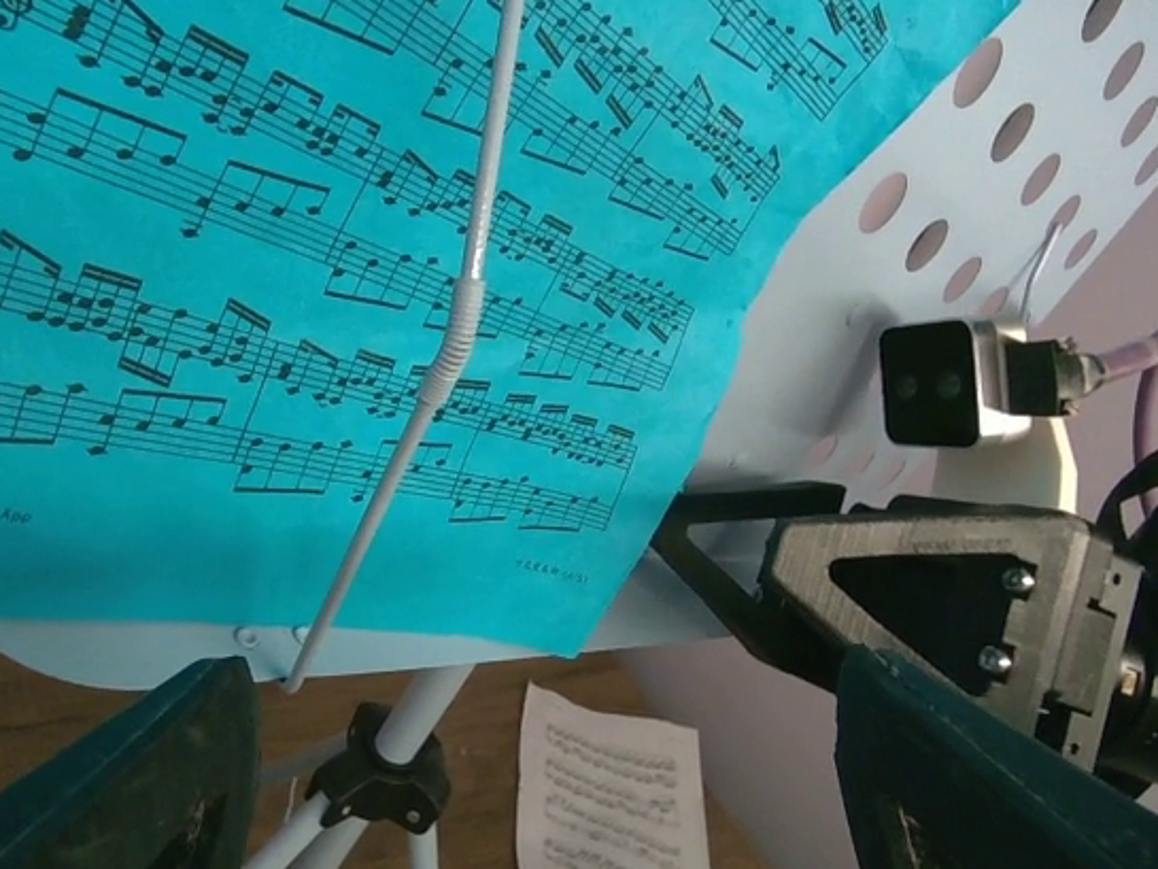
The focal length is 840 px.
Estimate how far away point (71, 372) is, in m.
0.14
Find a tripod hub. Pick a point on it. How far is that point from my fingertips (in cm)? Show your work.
Where the fingertips would meet: pixel (547, 701), depth ≈ 9.5 cm
Tripod hub: pixel (375, 776), depth ≈ 35.5 cm
Forward = object depth - fingertip depth = 35.5 - 9.5 = 26.0 cm
Right of the fingertips ≈ -7.2 cm
Down from the fingertips ≈ 12.8 cm
Total distance = √(forward² + right² + down²) = √(26.0² + (-7.2)² + 12.8²) = 29.9 cm
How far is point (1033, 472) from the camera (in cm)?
26.4
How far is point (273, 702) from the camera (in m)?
0.72
